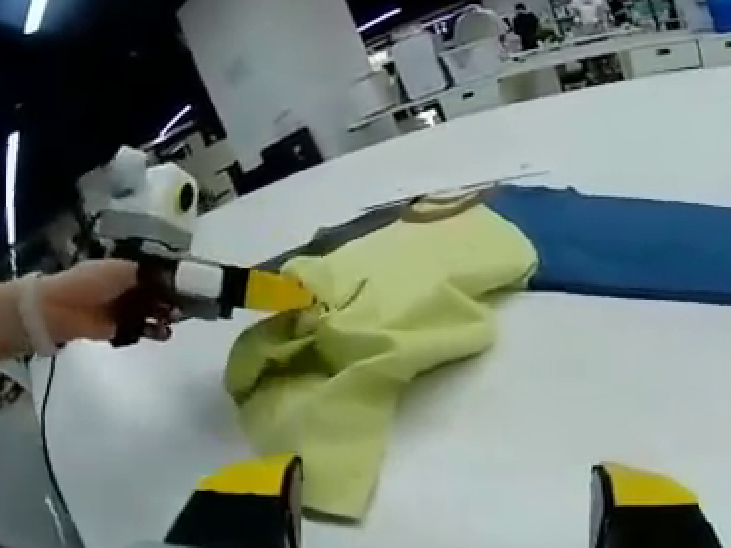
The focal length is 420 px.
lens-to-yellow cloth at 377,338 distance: 23.7 centimeters
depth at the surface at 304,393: 26.1 centimeters
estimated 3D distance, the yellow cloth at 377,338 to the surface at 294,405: 6.4 centimeters
